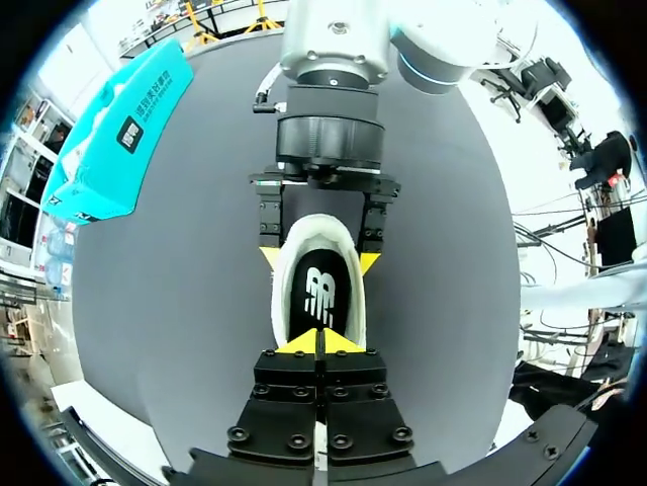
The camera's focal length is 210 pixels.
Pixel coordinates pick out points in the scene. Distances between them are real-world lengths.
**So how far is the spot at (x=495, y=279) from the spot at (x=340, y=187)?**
0.292 metres

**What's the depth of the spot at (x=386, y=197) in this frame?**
0.178 metres

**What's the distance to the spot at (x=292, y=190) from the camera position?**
0.276 metres

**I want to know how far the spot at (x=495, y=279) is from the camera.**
0.253 metres

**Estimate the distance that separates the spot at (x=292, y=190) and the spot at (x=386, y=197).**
0.141 metres

